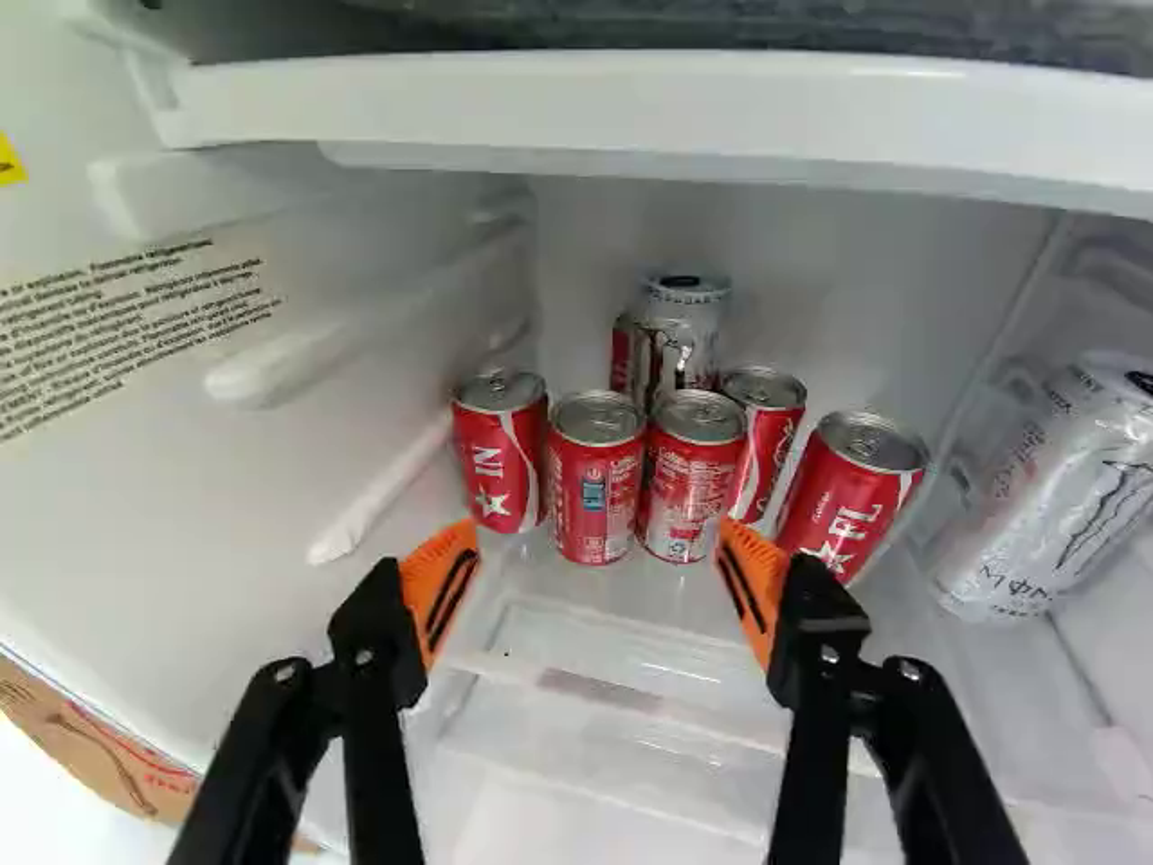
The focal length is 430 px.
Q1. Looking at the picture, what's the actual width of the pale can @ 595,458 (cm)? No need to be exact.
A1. 5

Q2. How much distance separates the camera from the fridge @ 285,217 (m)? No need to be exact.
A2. 0.15

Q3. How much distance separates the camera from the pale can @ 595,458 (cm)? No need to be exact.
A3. 22

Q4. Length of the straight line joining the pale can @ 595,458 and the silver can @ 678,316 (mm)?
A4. 103

